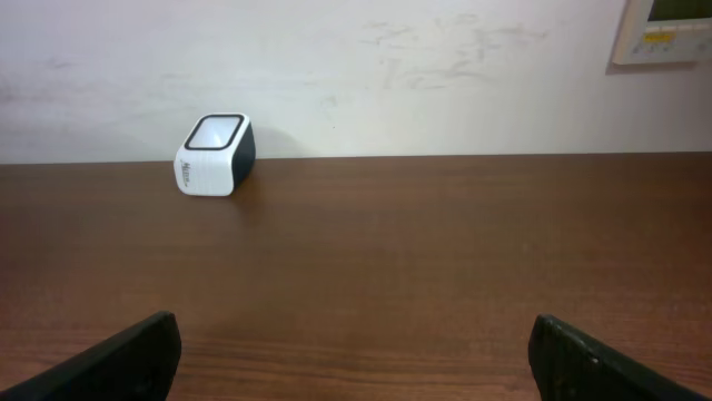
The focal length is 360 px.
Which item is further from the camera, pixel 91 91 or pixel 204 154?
pixel 91 91

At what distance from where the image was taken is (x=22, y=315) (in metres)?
0.337

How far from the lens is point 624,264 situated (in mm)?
358

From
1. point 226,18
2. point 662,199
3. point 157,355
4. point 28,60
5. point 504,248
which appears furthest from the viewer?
point 28,60

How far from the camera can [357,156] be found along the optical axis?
2.081 feet

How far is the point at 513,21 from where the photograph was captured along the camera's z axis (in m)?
0.526

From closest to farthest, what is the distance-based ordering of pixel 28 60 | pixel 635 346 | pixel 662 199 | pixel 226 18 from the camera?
pixel 635 346, pixel 662 199, pixel 226 18, pixel 28 60

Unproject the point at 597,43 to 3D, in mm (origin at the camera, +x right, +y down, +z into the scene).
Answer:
(366, -231, 533)

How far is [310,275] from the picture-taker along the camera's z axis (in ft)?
1.204

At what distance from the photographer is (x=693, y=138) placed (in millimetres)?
593

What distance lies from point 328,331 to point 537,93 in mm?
501

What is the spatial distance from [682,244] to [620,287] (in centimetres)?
12.1

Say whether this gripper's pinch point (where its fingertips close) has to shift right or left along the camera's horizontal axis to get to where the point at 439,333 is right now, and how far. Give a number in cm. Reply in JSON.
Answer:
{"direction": "right", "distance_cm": 7.2}

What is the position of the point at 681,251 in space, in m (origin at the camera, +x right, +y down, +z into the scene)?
(0.343, 0.054, 0.373)

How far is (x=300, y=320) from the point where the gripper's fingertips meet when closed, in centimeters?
23.8

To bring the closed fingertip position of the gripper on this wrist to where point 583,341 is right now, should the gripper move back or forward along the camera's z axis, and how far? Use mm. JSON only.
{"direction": "back", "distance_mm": 20}

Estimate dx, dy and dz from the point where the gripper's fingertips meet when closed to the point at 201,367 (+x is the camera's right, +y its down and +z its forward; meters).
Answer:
(-0.118, 0.096, 0.185)

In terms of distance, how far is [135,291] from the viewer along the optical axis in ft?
1.181

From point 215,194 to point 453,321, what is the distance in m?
0.376

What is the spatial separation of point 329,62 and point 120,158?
1.435 feet

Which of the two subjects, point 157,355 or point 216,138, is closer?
point 157,355

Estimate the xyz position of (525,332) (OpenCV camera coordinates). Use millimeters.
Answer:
(141, 109, 293)

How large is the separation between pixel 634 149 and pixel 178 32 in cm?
77.5

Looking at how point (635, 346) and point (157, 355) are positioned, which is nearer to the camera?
point (157, 355)

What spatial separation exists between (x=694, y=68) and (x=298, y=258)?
65.0 centimetres

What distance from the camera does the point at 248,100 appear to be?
0.607 m

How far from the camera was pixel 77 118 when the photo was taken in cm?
64.2
